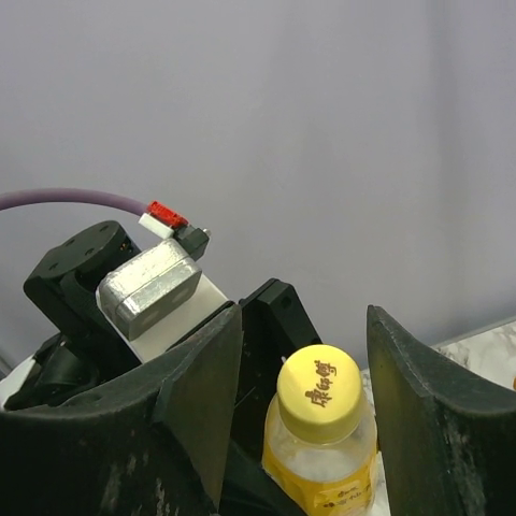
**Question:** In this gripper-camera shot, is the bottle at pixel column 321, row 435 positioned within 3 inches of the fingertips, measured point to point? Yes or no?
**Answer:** yes

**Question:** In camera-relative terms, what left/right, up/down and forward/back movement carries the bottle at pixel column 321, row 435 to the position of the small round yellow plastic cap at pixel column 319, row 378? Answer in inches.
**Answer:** 0.0 inches left / 0.7 inches up / 0.0 inches forward

